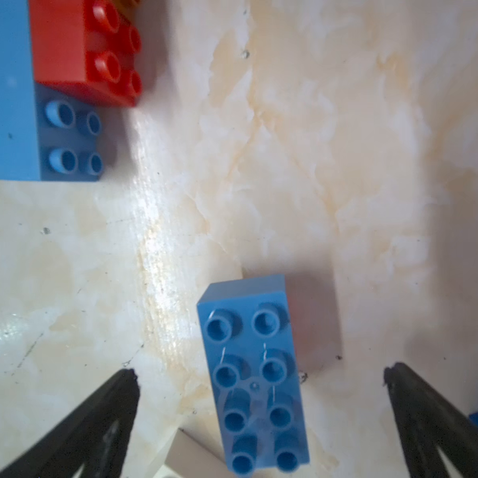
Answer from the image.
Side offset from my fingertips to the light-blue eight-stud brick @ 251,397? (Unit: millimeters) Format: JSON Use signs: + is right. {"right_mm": -5}
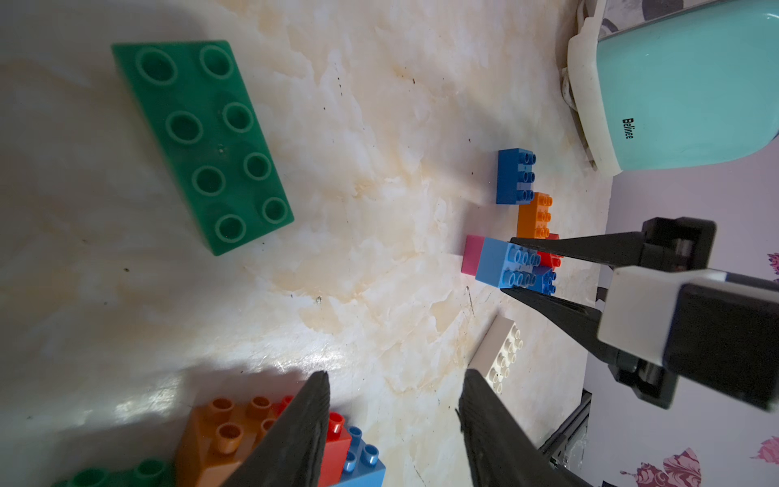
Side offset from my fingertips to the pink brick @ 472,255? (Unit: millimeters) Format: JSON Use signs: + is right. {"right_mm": 66}
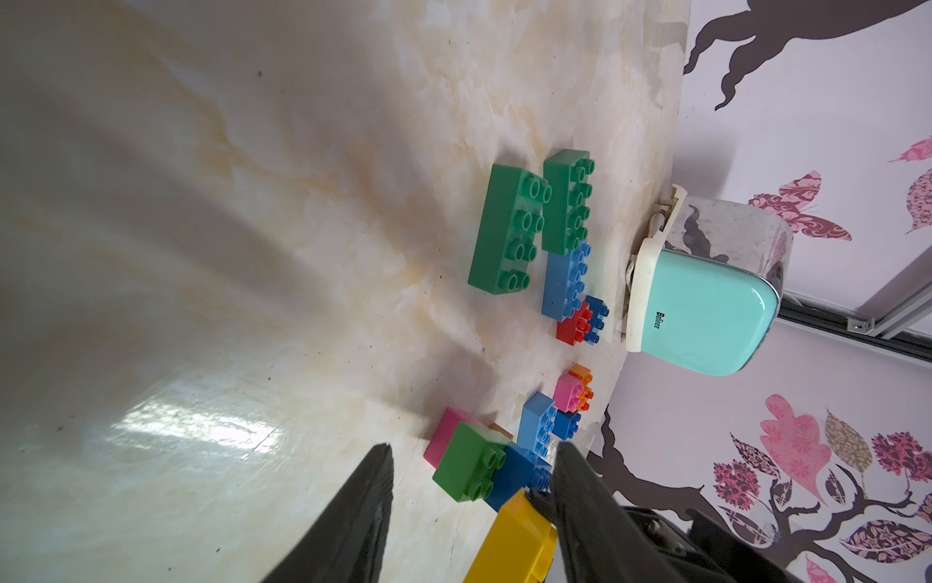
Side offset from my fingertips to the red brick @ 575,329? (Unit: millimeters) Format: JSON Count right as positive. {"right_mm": 105}
